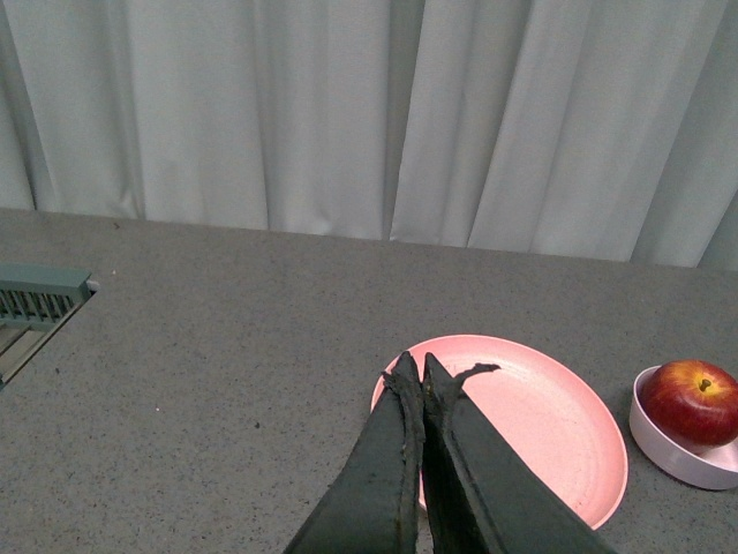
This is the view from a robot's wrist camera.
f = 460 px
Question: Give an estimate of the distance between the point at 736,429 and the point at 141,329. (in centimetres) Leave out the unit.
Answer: 60.6

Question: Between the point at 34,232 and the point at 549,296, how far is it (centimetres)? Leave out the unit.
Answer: 78.3

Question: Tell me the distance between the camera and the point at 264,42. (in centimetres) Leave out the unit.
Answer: 61.7

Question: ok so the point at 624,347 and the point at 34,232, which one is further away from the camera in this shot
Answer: point at 34,232

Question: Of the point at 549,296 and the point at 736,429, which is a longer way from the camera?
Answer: point at 549,296

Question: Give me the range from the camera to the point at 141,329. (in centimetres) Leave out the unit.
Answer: 53.6

